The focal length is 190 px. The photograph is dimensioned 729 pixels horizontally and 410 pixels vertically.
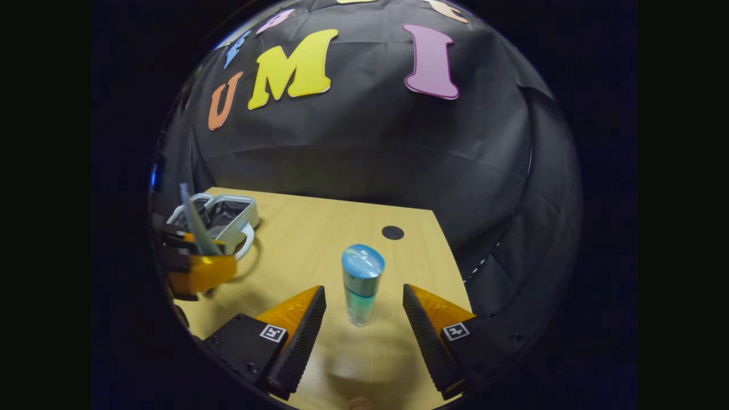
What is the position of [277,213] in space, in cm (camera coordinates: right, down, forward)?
(-24.7, -2.9, 51.6)

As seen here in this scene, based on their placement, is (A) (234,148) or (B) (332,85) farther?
(A) (234,148)

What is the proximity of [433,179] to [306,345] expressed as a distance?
0.61 m

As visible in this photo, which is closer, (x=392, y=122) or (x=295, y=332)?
(x=295, y=332)

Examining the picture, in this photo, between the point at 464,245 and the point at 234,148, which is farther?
the point at 464,245

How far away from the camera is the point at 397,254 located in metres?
0.40

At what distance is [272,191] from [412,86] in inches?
25.58

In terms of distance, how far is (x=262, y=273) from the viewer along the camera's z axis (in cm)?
32.2

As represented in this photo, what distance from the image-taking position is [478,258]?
0.79 m

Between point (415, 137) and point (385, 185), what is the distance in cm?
20.8

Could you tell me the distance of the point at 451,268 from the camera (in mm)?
364

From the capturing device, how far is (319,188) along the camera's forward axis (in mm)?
643

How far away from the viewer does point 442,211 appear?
2.132 feet

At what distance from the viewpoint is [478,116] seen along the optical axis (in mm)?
427

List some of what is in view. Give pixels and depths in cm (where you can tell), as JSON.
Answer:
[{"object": "open suitcase", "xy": [219, 218], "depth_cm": 45.4}, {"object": "table", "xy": [319, 228], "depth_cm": 46.7}, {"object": "tube", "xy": [197, 225]}, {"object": "green bottle", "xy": [363, 285]}]

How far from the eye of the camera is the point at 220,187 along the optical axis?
671 millimetres

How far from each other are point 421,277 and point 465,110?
573 millimetres

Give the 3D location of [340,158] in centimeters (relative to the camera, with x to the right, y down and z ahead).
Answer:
(-6.4, -23.4, 56.5)
